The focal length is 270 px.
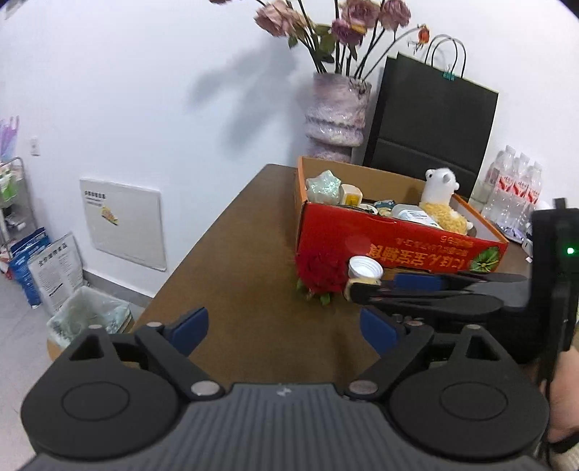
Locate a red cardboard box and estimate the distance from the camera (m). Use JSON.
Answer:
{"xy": [398, 238], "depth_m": 0.303}

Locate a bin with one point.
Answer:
(87,319)

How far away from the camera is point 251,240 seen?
1.128 feet

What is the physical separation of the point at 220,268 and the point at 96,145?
830 millimetres

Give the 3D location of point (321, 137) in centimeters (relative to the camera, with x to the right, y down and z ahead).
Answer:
(6.7, -21.0, 50.7)

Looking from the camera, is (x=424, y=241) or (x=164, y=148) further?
(x=164, y=148)

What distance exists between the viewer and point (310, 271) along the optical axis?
0.868 ft

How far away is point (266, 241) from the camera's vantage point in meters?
0.347

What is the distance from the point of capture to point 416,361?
7.3 centimetres

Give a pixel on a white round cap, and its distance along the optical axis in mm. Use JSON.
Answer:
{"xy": [365, 267], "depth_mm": 299}

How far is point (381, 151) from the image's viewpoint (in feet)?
1.680

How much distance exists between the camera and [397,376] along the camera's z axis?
0.063 metres

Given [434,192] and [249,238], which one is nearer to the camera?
[249,238]

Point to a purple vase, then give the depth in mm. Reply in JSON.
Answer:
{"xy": [336, 115], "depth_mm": 477}

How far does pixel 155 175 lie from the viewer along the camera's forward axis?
2.470 ft

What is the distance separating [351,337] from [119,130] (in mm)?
874

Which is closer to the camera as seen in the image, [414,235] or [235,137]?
[414,235]

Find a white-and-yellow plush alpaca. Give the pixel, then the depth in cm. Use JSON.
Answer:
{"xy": [439, 202], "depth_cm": 41.7}

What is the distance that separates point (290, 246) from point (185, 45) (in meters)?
0.630

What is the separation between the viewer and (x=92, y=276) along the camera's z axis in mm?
1084

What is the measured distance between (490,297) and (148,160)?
2.843ft

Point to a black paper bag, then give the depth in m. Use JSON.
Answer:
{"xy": [430, 134], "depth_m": 0.474}

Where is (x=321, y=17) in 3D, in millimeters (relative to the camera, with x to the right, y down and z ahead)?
(81, -528, 468)
